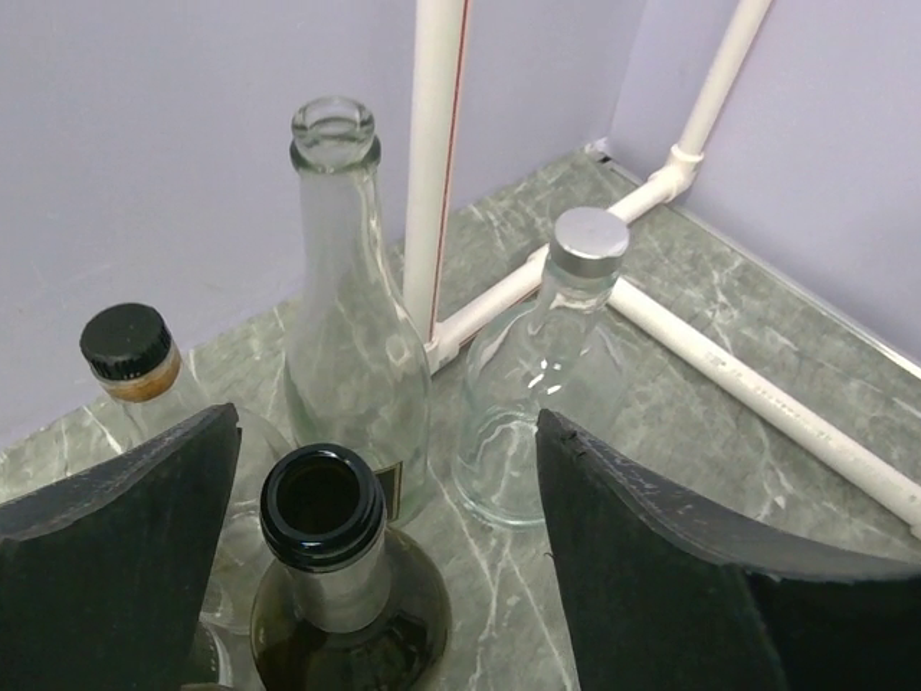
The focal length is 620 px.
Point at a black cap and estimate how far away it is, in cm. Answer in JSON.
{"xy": [127, 337], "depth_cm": 21.2}
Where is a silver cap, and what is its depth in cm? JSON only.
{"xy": [589, 245], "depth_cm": 26.3}
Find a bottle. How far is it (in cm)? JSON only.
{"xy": [351, 615], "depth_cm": 17.3}
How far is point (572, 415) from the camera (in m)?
0.339
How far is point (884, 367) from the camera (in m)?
0.525
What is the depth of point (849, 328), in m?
0.551
